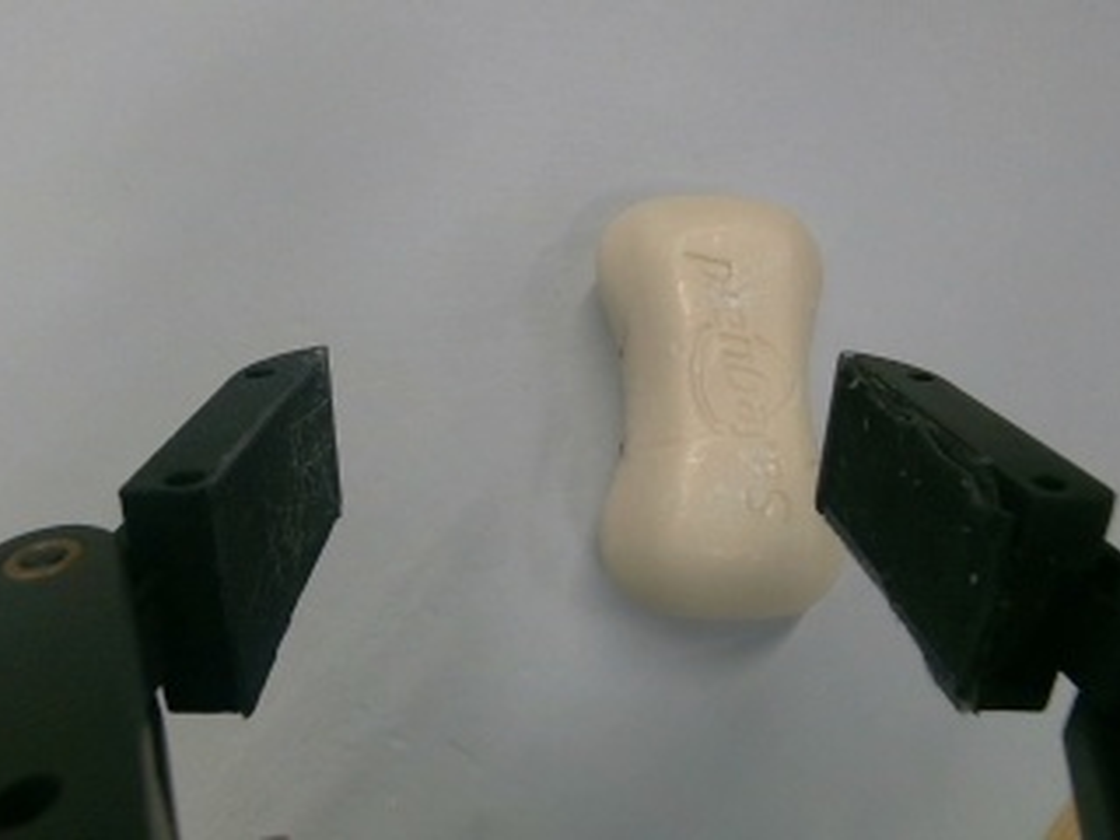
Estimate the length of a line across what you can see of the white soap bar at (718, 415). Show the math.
Actual size ≈ 9.0 cm
Endpoints: (716, 197), (721, 616)
Size in the image = √((721 − 716)² + (616 − 197)²) = 419 px
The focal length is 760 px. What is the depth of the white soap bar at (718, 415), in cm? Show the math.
Depth = focal length × actual size / size in the image = 760 × 9.0 / 419 = 16.3 cm
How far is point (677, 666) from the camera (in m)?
0.173
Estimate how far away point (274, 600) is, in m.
0.087
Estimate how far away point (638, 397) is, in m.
0.163
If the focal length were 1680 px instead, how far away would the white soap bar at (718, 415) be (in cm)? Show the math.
Depth = focal length × actual size / size in the image = 1680 × 9.0 / 419 = 36.1 cm
